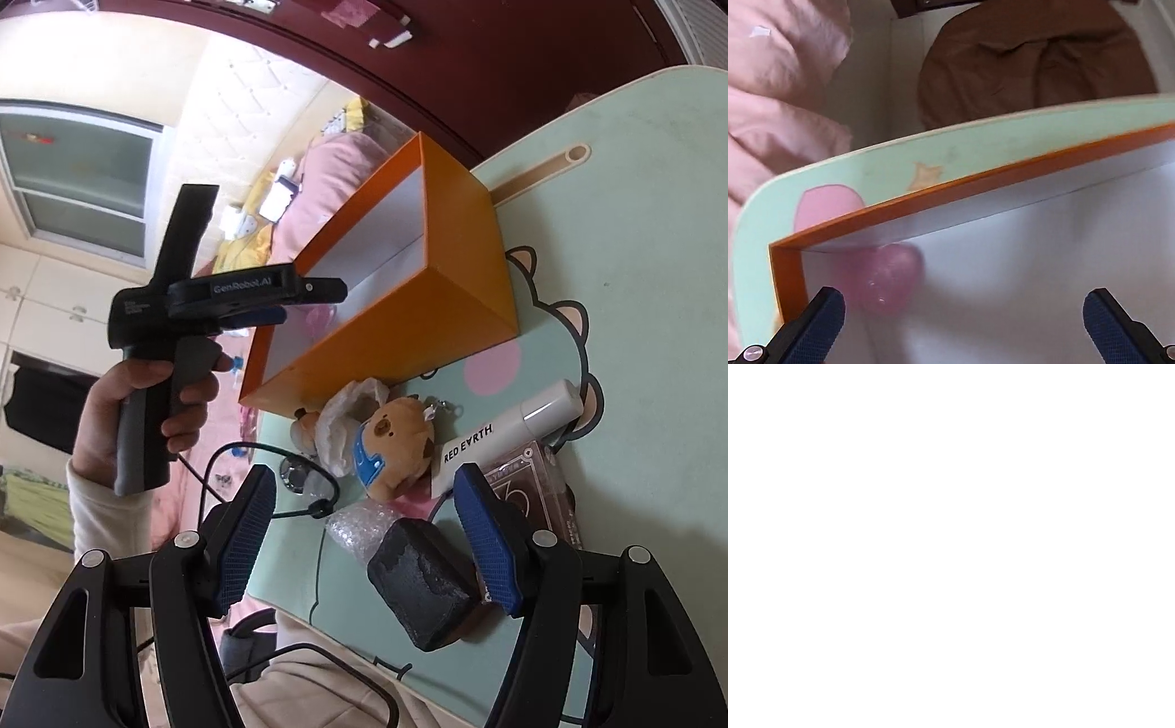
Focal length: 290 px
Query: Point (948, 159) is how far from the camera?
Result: about 166 millimeters
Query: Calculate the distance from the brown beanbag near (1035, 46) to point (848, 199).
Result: about 461 millimeters
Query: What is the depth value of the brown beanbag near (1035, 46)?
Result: about 483 millimeters
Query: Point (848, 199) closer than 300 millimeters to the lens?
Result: yep
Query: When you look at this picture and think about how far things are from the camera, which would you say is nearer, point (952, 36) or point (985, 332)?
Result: point (985, 332)
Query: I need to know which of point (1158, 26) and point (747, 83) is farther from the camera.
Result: point (1158, 26)
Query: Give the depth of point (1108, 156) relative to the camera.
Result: about 102 millimeters
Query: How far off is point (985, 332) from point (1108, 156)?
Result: about 103 millimeters
